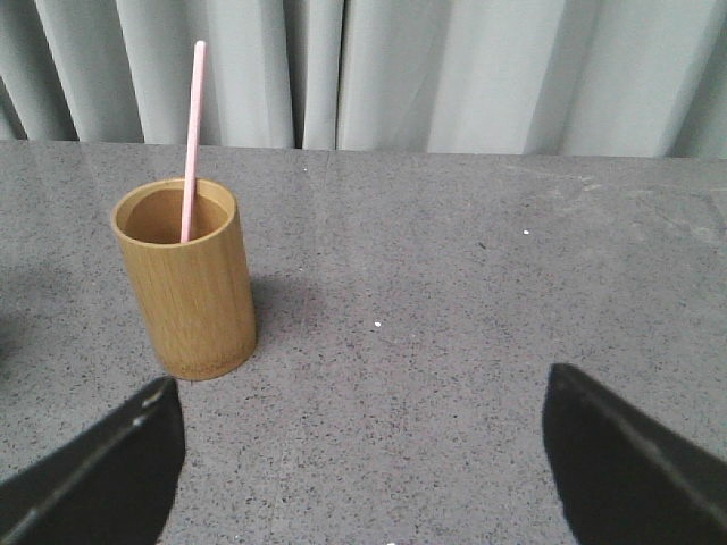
The remaining forward travel before the fingers are even with the bamboo cylinder is 230 mm.
The bamboo cylinder is positioned to the gripper's left.
